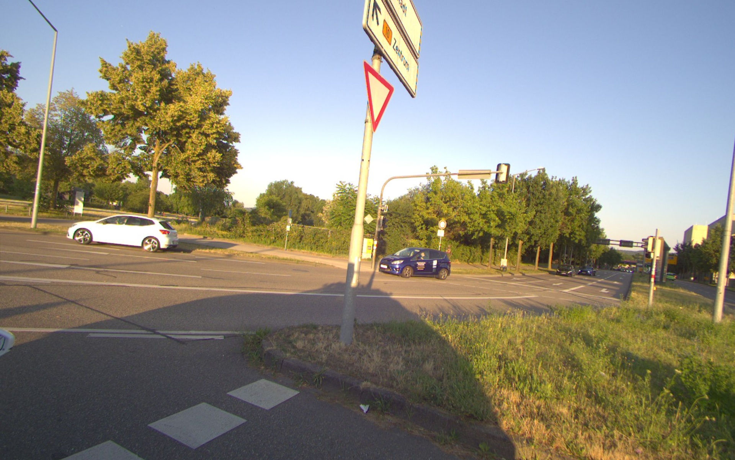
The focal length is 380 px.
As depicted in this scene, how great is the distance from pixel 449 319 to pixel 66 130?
30633 mm

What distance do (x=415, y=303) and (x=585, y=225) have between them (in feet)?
172

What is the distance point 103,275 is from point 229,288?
292 cm

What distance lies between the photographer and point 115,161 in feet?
63.8

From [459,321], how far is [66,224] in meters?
26.8

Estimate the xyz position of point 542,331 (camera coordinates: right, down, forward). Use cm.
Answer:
(320, 162, 697)

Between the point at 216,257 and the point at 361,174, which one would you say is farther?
the point at 216,257

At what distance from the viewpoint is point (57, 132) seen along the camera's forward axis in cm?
2561

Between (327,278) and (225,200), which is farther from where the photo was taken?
(225,200)

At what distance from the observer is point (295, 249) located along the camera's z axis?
28143 millimetres

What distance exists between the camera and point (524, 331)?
6.69m

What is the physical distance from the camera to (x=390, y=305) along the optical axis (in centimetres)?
967

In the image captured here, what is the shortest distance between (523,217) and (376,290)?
2598 cm

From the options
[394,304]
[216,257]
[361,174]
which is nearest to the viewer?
[361,174]

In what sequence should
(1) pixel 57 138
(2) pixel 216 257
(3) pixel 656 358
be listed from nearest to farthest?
1. (3) pixel 656 358
2. (2) pixel 216 257
3. (1) pixel 57 138

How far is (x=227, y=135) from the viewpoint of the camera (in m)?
22.3

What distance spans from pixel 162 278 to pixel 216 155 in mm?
11422

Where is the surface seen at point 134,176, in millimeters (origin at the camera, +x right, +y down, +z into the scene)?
(-13034, -3406, 20937)

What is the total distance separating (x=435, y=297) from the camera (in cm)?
1244

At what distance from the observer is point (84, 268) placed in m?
9.41

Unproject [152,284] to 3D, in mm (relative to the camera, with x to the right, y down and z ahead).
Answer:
(-4910, 952, 8544)

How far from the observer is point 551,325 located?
26.0 ft
